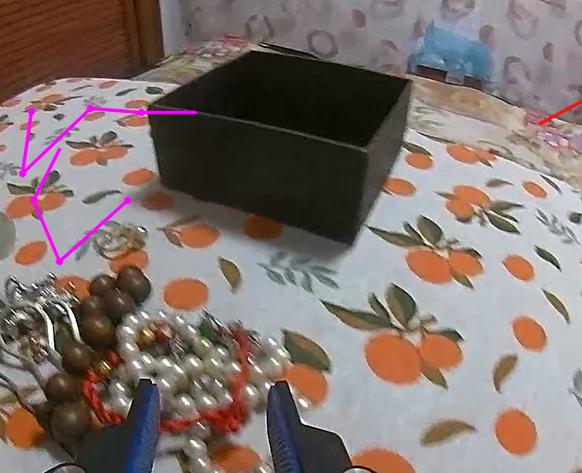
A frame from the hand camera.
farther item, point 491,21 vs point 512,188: point 491,21
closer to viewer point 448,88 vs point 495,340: point 495,340
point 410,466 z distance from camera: 14 cm
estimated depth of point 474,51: 177 cm
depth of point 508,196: 29 cm
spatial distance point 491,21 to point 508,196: 189 cm
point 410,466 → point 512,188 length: 23 cm
